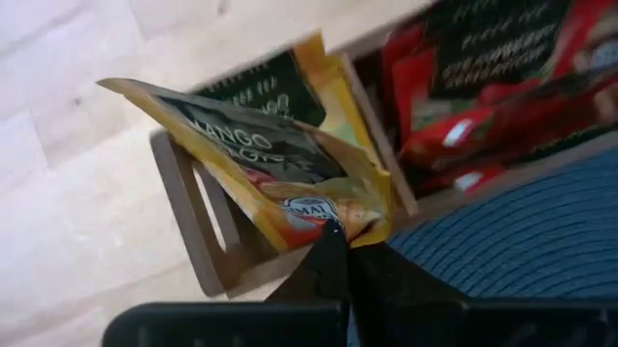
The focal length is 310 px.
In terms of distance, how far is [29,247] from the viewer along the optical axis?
0.20 m

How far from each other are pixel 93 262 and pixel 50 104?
0.11 meters

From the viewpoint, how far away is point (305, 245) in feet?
0.36

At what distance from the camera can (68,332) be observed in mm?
191

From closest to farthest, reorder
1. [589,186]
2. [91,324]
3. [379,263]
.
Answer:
[379,263] < [589,186] < [91,324]

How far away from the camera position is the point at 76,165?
0.647 ft

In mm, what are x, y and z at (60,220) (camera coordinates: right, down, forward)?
(-160, 28, 197)

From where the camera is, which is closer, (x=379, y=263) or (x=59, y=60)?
(x=379, y=263)

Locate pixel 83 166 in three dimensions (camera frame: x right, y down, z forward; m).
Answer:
(-0.145, -0.006, 0.197)

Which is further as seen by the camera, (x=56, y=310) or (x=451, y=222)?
(x=56, y=310)

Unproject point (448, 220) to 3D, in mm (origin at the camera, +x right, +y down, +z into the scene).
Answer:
(71, 23, 161)

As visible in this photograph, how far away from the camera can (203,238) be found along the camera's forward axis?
11.5 cm

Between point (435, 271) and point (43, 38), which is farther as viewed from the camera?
point (43, 38)

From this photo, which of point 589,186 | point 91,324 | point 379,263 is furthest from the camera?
point 91,324

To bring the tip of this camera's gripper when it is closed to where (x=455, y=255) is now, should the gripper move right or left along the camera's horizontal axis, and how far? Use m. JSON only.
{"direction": "right", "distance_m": 0.063}

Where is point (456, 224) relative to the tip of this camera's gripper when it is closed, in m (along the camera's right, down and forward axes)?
(0.064, 0.006, 0.050)

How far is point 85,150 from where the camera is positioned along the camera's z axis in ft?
0.65

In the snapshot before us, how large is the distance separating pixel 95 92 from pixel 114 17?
0.05 metres

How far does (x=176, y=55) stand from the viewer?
19.1 centimetres

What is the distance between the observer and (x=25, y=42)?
209 millimetres

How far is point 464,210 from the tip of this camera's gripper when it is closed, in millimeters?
85

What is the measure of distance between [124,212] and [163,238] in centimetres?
3.1

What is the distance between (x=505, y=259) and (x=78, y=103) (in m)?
0.27

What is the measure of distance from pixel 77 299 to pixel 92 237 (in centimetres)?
3.9

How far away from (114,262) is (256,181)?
143 millimetres

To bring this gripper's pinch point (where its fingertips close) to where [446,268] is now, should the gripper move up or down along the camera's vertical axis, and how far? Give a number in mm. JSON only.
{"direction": "down", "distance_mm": 28}

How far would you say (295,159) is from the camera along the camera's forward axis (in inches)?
4.16
